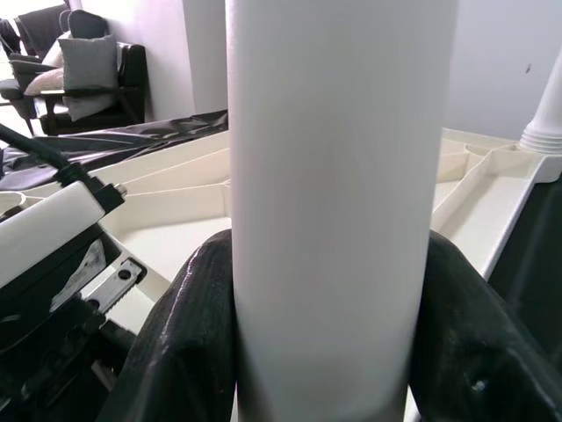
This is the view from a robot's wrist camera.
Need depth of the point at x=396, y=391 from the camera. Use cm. Roughly 6.5 cm.
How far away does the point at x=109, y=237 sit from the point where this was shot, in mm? The point at x=109, y=237 sits about 122 mm away.
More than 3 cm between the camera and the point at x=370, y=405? yep
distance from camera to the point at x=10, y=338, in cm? The point at x=10, y=338 sits about 9.6 cm away.
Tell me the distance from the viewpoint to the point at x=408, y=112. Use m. Roughly 0.055 m.
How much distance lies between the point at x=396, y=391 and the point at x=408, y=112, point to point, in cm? Estimated: 5.0 cm.
